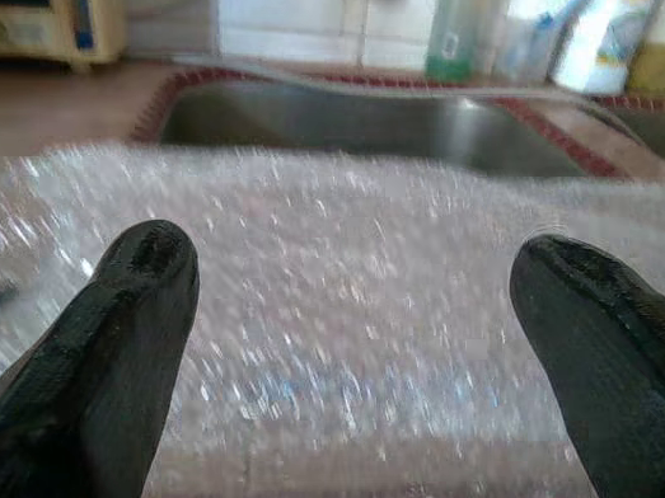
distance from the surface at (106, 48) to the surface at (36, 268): 36.3 cm
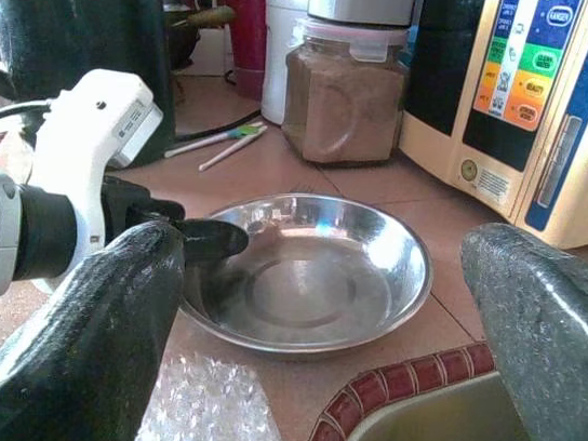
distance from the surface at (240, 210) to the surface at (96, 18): 22.1 cm
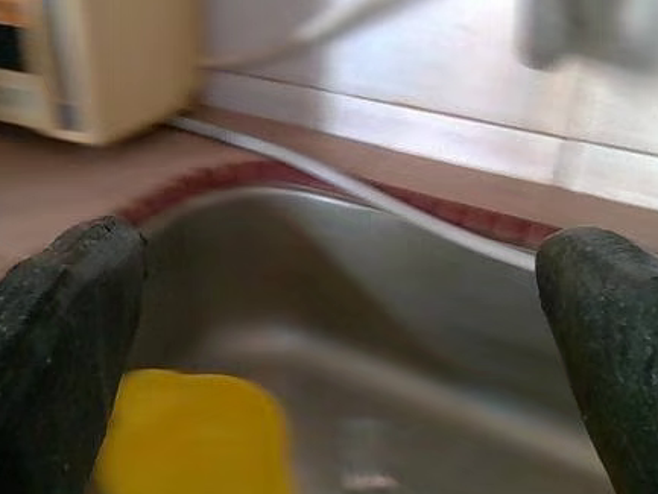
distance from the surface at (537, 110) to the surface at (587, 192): 6.9 cm
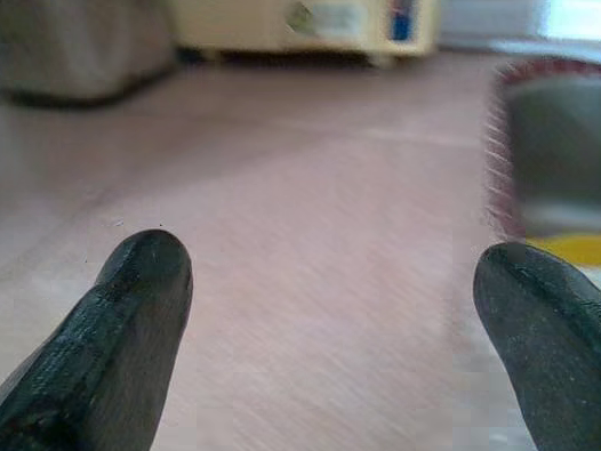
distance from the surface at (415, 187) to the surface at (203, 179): 11.4 cm
